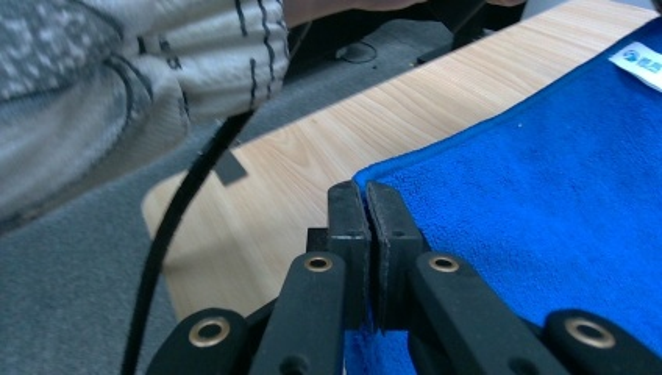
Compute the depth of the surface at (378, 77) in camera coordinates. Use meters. 1.503 m
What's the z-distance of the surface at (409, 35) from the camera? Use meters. 1.740 m
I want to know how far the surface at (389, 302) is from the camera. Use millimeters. 77 mm
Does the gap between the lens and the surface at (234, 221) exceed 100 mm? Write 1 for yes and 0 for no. 1
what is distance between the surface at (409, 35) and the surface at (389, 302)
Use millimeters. 1891 mm
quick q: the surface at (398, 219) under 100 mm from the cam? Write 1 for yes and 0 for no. 1
